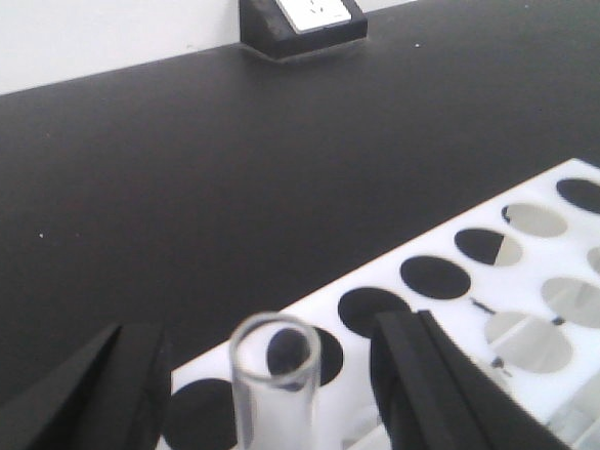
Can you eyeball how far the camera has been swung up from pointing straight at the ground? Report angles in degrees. 53 deg.
